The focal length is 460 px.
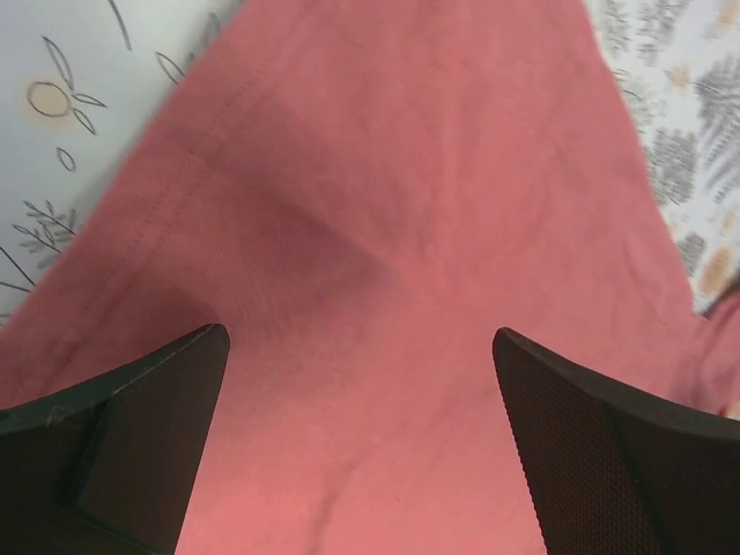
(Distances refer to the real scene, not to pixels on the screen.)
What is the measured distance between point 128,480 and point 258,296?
0.256 feet

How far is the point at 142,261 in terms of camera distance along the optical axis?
0.13 meters

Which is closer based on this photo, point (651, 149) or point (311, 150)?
point (311, 150)

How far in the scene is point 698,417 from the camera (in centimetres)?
7.7

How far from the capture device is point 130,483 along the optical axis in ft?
0.29

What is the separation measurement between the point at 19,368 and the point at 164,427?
0.06 metres

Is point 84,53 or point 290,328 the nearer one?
point 84,53

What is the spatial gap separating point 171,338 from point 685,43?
0.28 metres

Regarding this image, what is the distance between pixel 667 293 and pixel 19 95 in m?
0.37

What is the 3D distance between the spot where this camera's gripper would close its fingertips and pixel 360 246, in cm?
3.9

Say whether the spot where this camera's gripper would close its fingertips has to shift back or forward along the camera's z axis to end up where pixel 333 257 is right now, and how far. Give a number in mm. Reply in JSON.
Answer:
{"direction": "forward", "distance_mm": 20}

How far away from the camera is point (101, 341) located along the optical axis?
135 mm

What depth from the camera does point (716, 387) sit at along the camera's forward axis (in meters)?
0.45

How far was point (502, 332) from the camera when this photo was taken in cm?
14.1

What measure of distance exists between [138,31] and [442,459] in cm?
23.8

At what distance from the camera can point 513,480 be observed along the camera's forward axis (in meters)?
0.31

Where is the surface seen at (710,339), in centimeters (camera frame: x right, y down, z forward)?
(30.8, 5.1, 39.5)

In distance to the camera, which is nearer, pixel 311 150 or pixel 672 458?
pixel 672 458

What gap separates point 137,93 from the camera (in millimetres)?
119

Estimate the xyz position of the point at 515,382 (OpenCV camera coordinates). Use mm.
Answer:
(44, 28, 128)

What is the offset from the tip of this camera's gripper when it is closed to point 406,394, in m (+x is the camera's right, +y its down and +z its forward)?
(0.023, 0.036, 0.069)

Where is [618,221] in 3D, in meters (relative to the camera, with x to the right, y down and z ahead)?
(0.146, -0.034, 0.255)

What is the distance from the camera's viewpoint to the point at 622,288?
285 mm

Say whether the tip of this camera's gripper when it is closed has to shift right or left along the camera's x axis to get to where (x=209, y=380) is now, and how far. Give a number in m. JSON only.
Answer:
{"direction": "left", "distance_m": 0.044}

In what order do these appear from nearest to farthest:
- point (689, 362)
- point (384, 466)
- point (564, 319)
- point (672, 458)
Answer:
point (672, 458)
point (384, 466)
point (564, 319)
point (689, 362)

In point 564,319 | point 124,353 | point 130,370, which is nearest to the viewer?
point 130,370
